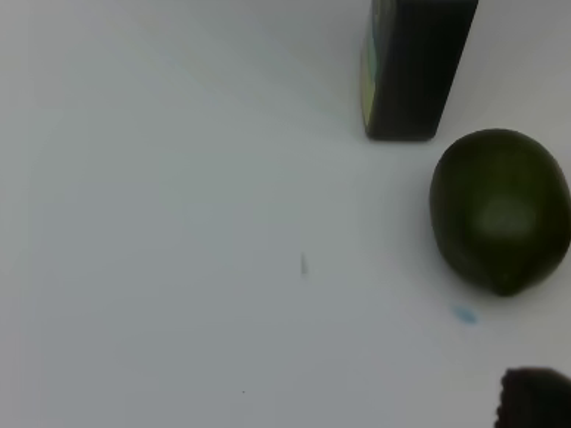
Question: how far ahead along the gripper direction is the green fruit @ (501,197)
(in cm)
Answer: That'd be 23.6 cm.

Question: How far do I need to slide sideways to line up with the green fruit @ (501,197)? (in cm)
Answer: Estimate: 13.6 cm right.

